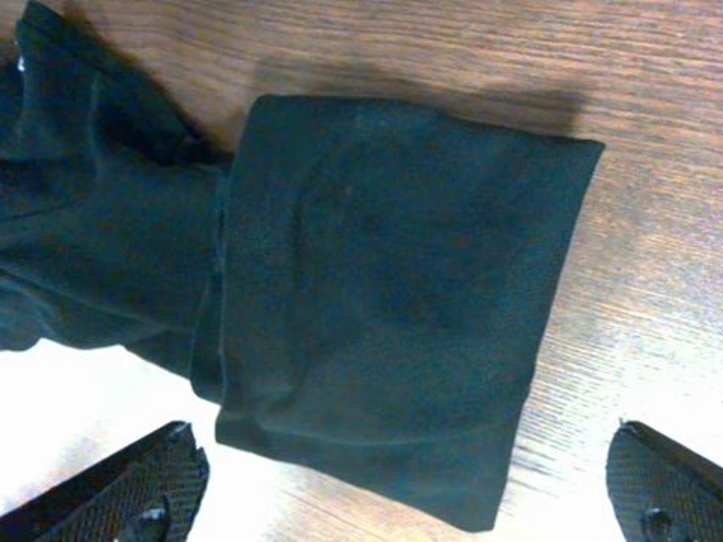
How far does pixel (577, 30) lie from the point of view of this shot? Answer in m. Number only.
0.198

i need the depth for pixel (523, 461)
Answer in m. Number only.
0.242

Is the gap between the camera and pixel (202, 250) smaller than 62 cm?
Yes

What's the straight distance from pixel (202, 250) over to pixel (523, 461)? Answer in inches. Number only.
8.1

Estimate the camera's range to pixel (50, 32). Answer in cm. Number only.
30.6

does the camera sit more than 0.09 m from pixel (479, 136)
Yes

